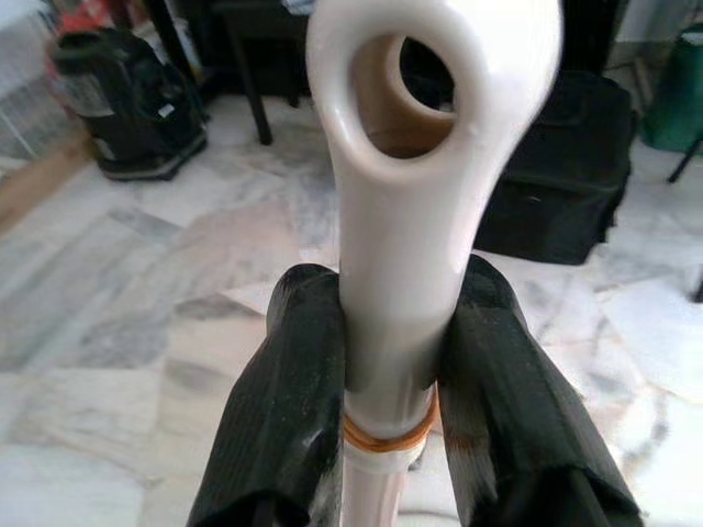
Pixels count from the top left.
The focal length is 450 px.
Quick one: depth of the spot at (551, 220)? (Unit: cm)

88.1 centimeters

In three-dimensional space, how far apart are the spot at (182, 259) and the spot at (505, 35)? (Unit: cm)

112.1 centimeters

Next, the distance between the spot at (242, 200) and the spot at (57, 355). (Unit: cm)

56.1 centimeters

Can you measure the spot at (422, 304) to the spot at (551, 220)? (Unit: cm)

89.9 centimeters

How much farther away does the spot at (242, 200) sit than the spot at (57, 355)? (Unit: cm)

27.9 centimeters

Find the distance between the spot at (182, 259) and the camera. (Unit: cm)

109.6 centimeters

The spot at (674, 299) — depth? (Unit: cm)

88.4 centimeters

